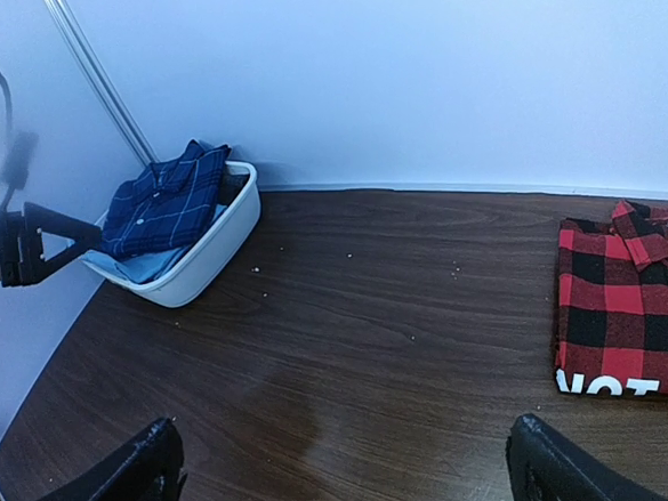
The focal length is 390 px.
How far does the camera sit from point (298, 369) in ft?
1.349

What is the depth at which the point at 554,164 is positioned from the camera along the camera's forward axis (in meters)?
0.461

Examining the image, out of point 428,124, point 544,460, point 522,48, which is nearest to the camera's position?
point 544,460

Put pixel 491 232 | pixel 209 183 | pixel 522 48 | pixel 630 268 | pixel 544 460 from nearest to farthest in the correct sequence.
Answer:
1. pixel 544 460
2. pixel 630 268
3. pixel 522 48
4. pixel 491 232
5. pixel 209 183

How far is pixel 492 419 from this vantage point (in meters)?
0.304

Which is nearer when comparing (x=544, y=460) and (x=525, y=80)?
(x=544, y=460)

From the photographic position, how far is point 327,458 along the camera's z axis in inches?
12.96

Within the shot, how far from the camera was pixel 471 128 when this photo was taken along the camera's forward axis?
18.83 inches

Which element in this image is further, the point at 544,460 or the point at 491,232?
the point at 491,232

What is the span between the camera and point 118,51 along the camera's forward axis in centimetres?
60.0

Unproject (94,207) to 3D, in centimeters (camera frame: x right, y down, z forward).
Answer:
(-50.1, -8.7, 70.0)

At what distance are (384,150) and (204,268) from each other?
31.3cm

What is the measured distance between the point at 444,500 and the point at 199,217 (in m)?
0.490

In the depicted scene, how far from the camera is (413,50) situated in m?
0.429

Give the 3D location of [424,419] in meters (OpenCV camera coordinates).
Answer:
(0.082, 0.156, 0.328)

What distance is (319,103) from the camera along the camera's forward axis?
54.3 centimetres

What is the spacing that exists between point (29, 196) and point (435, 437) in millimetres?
753

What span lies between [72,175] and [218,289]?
42.5 cm

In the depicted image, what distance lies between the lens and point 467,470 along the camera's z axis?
0.281 metres

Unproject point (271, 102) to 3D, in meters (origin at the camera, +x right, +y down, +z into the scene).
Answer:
(-0.100, -0.233, 0.575)

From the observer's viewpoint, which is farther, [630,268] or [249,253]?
[249,253]

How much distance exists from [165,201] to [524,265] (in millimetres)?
566

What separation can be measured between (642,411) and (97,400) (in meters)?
0.659
